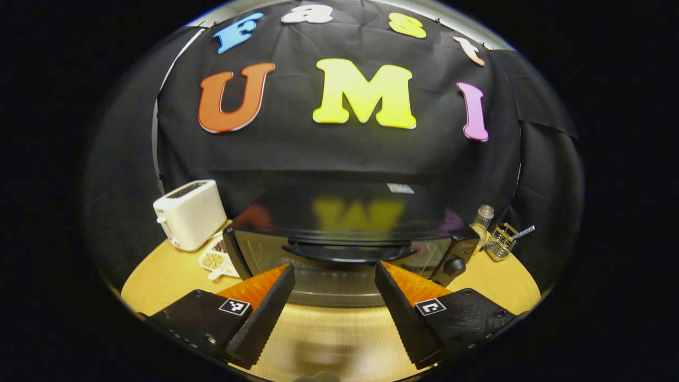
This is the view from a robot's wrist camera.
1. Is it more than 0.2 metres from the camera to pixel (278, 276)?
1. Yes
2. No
2.
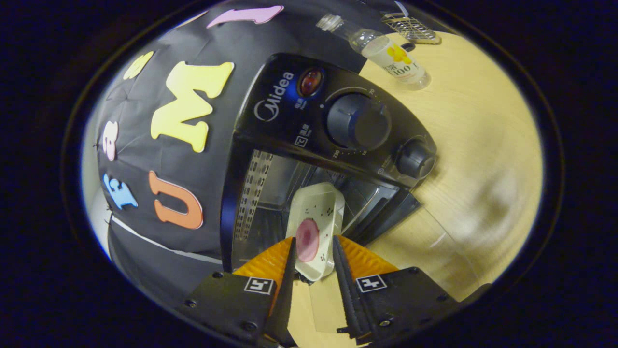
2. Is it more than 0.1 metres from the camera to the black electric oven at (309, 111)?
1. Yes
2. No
2.
